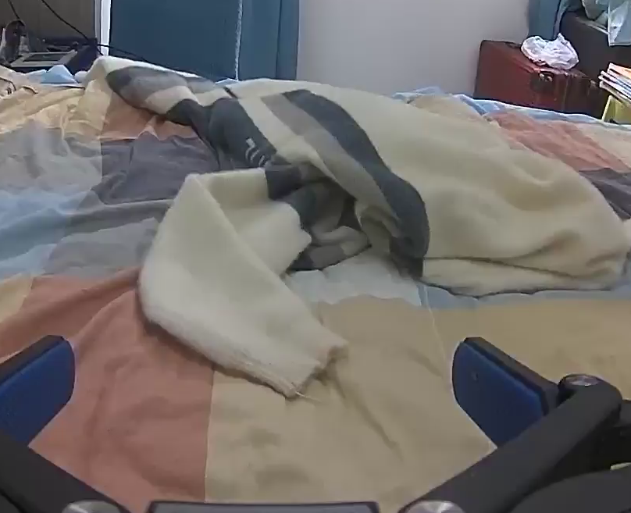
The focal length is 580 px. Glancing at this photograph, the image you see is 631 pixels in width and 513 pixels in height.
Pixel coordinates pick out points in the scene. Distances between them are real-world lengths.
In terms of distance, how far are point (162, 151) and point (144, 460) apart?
44.1cm

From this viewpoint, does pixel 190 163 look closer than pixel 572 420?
No

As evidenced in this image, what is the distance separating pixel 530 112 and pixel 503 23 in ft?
5.45

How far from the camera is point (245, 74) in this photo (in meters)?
2.22

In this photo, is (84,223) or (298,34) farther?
(298,34)

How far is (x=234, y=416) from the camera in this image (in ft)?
1.22

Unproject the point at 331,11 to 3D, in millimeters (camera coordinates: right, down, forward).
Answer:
(78, -1006, 2264)

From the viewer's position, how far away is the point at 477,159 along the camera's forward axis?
0.57m

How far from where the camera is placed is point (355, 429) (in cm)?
37.5

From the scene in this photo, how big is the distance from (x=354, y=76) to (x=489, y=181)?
1992 millimetres

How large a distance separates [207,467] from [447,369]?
19.6 cm

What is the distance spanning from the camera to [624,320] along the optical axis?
0.50m

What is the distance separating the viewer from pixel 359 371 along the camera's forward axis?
1.385 feet

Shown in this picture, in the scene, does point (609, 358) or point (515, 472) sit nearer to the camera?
point (515, 472)

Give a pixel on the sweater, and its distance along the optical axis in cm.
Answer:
(462, 194), 53.6 cm

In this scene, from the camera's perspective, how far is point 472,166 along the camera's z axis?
1.855ft

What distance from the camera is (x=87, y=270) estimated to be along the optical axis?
46.6 centimetres

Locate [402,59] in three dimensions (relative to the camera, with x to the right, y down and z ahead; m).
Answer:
(0.386, -0.841, 2.409)
